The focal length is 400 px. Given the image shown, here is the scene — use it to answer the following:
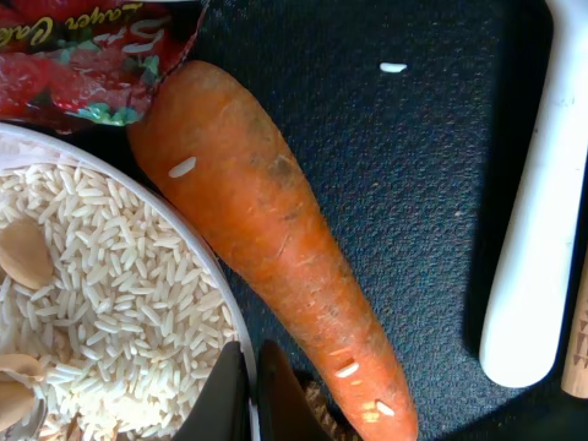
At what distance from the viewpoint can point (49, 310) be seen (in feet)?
0.34

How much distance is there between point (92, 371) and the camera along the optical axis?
10.6 centimetres

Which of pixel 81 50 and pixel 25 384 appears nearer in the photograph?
pixel 81 50

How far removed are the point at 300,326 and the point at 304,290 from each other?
0.034 feet

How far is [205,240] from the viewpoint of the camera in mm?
98

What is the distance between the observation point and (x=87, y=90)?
0.253 feet

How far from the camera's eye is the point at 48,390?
0.11m

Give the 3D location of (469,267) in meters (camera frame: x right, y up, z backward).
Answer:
(0.053, -0.014, -0.127)

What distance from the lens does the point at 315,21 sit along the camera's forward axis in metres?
0.11

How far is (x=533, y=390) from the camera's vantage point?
0.14 metres

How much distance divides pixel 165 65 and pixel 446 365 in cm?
12.3

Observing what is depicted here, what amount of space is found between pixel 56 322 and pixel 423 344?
111 millimetres

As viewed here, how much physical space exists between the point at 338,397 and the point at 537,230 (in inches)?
2.89

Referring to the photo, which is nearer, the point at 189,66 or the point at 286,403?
the point at 286,403

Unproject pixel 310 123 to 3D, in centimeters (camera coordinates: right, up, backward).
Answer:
(0.4, 2.8, -11.5)

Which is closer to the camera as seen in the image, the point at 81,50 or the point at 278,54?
the point at 81,50

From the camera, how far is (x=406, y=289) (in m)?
0.13

